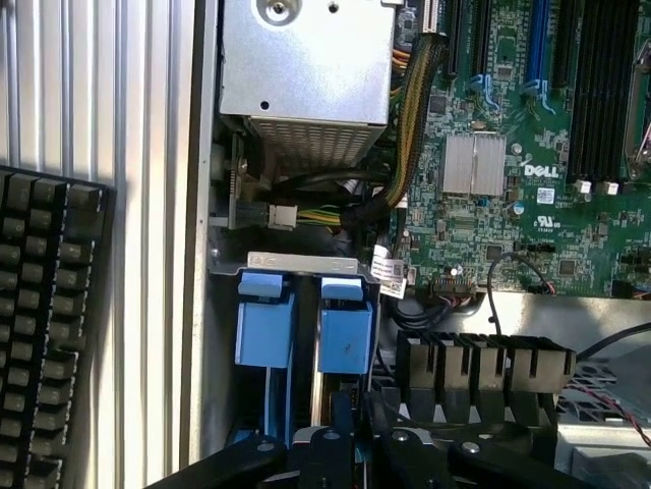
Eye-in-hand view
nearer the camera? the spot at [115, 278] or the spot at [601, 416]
That's the spot at [601, 416].
